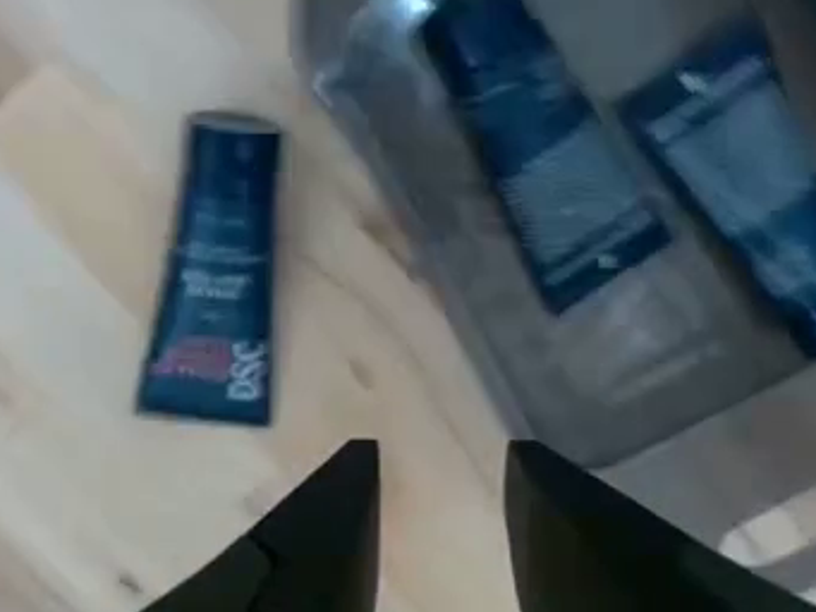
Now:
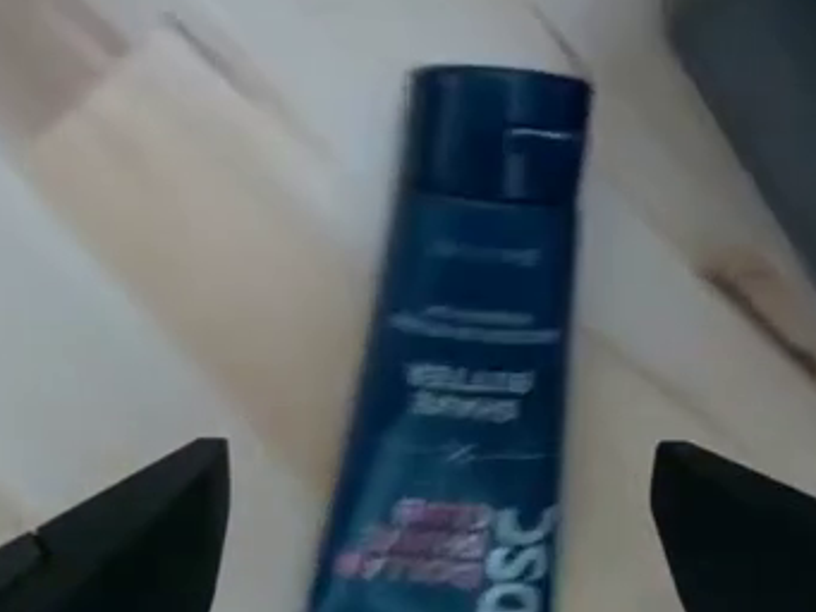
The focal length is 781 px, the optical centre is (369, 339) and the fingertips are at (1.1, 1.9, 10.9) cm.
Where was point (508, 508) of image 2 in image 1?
[239, 342]
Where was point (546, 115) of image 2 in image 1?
[255, 158]
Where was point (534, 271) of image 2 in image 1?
[249, 230]
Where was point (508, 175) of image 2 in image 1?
[235, 186]
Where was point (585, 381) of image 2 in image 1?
[285, 270]
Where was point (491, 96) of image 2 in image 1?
[229, 146]
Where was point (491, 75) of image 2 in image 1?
[229, 134]
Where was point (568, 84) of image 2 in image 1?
[268, 138]
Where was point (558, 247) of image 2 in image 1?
[258, 213]
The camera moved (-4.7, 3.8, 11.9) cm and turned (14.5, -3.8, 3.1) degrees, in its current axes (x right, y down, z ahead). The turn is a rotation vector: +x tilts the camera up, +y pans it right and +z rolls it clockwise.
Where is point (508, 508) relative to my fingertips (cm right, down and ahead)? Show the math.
In image 1: (239, 342)
Lens distortion: small
Without the rotation = (239, 342) rotated by (-14.5, 3.8, -3.1) degrees = (294, 549)
Parallax in x = 294 − 508 = -214 px
Pixels from centre = 294 − 369 = -75 px
Depth = (focal length × move right − pixels from centre × move ahead) ÷ parallax = (781 × (-4.7) − (-75) × 11.9) ÷ (-214) = (-3670.7 − (-892.5)) ÷ (-214) = -2778.2 ÷ (-214) = 13.0 cm
Right of the camera = (x − centre x) × depth ÷ focal length = (508 − 369) × 13.0 ÷ 781 = 2.3 cm
Down from the camera = (y − centre y) × depth ÷ focal length = (508 − 339) × 13.0 ÷ 781 = 2.8 cm
Offset = (right, down, depth) − fingertips = (2.3, 2.8, 13.0) − (1.1, 1.9, 10.9) = (1.2, 0.9, 2.1) cm
Would the fingertips close on that exact spot? no
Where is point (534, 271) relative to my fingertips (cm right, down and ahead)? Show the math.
In image 1: (249, 230)
Lens distortion: small
Without the rotation = (249, 230) rotated by (-14.5, 3.8, -3.1) degrees = (302, 434)
Parallax in x = 302 − 534 = -232 px
Pixels from centre = 302 − 369 = -67 px
Depth = (focal length × move right − pixels from centre × move ahead) ÷ parallax = (781 × (-4.7) − (-67) × 11.9) ÷ (-232) = (-3670.7 − (-797.3)) ÷ (-232) = -2873.4 ÷ (-232) = 12.4 cm
Right of the camera = (x − centre x) × depth ÷ focal length = (534 − 369) × 12.4 ÷ 781 = 2.6 cm
Down from the camera = (y − centre y) × depth ÷ focal length = (271 − 339) × 12.4 ÷ 781 = -1.1 cm
Offset = (right, down, depth) − fingertips = (2.6, -1.1, 12.4) − (1.1, 1.9, 10.9) = (1.5, -3.0, 1.5) cm
Would the fingertips close on that exact spot? no
